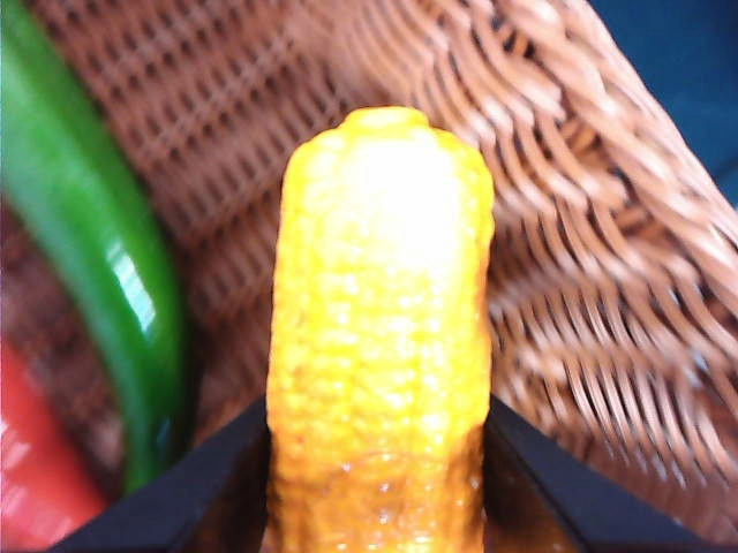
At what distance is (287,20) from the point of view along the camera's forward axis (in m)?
0.140

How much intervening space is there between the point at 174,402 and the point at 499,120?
99 millimetres

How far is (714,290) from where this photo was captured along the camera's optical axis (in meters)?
0.102

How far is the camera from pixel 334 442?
8.4 centimetres

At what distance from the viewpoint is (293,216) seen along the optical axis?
8.9 cm

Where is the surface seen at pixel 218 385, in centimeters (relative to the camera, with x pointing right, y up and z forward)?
(-4.4, -3.0, 14.4)

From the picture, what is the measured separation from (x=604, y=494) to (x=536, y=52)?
0.077 metres

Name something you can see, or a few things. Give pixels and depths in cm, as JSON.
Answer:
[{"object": "long green vegetable", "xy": [104, 266], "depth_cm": 11.4}, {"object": "corn", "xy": [381, 334], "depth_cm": 8.3}]

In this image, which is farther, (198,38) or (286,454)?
(198,38)

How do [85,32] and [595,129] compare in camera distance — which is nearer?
[595,129]

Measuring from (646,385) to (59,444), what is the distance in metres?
0.139

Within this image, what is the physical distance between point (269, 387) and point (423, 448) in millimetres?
30

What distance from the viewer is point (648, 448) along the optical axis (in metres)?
0.128

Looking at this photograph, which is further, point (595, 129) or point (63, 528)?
point (63, 528)

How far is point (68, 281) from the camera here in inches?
4.51

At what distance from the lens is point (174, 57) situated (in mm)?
138

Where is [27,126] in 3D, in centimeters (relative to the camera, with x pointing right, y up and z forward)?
(-7.2, 3.1, 10.8)

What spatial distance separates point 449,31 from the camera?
0.108 m
